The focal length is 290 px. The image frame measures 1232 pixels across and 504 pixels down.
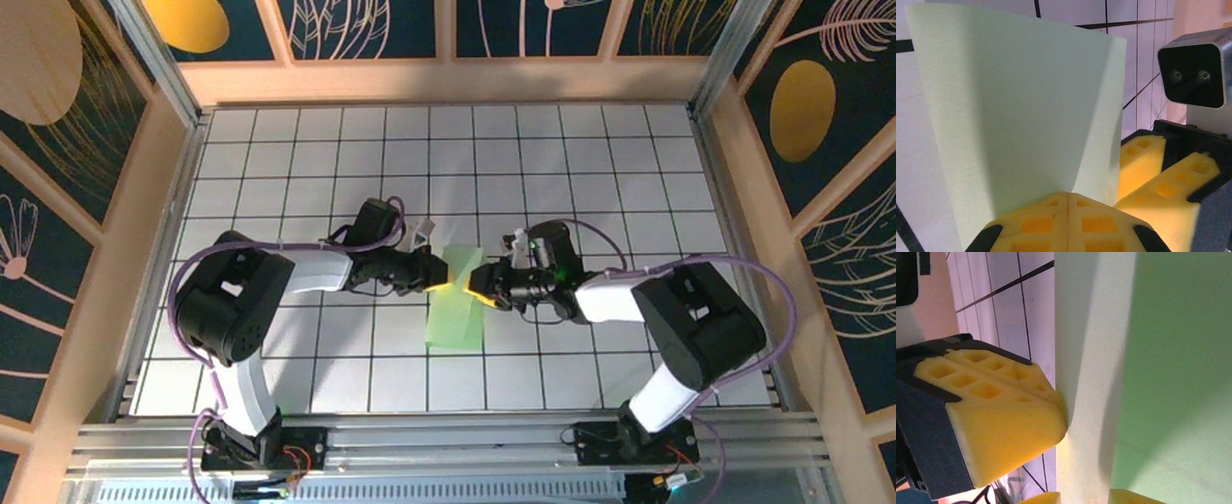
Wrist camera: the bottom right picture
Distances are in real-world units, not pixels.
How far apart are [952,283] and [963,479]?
21.58 inches

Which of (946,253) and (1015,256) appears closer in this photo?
(1015,256)

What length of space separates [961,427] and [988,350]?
0.054m

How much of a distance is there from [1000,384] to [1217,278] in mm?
84

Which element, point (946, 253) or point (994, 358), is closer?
point (994, 358)

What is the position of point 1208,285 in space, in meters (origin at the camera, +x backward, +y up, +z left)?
(-0.094, 0.030, -0.047)

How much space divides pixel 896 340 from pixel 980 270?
251mm

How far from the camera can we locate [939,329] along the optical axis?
65.1 cm

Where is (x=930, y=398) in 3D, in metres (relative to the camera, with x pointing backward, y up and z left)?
(-0.099, -0.007, 0.045)

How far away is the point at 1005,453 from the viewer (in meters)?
0.104

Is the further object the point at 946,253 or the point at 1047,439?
the point at 946,253

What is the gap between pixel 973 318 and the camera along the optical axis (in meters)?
0.450

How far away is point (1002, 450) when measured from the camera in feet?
0.339

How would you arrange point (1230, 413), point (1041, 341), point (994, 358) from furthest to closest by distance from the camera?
point (1041, 341) → point (994, 358) → point (1230, 413)

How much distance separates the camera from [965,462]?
10.2 centimetres

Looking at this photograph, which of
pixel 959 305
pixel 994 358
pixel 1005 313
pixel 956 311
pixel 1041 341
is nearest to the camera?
pixel 994 358

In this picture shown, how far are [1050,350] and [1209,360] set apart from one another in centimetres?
13.2

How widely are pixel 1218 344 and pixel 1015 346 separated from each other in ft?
0.716

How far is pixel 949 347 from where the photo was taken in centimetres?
14.1

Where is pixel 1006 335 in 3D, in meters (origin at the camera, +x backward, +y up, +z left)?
(-0.310, 0.044, 0.059)

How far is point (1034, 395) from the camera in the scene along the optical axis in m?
0.114

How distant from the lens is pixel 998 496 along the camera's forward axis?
1.681 ft

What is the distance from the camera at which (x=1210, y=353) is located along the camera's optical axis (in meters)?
0.096
